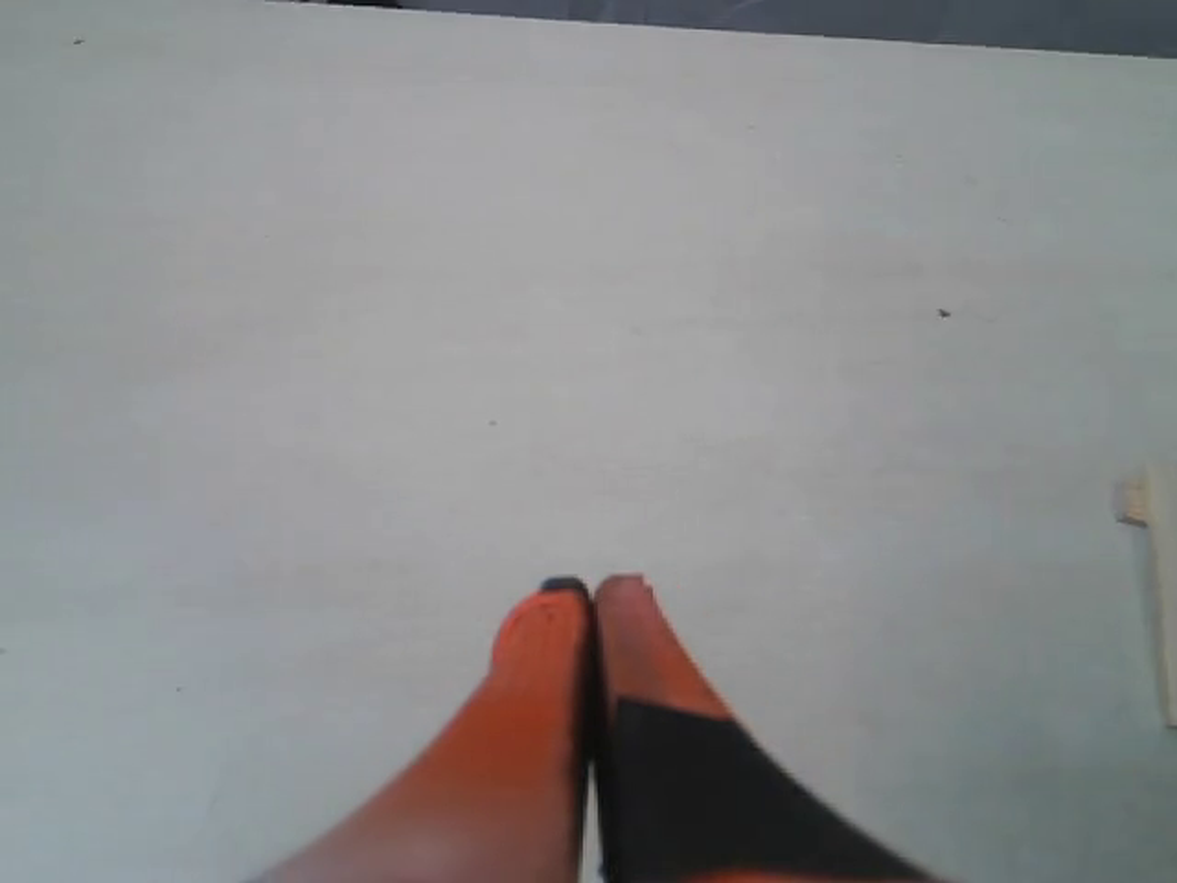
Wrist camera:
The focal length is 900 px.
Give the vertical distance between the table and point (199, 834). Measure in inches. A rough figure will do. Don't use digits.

Zero inches.

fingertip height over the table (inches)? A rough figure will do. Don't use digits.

Nine inches.

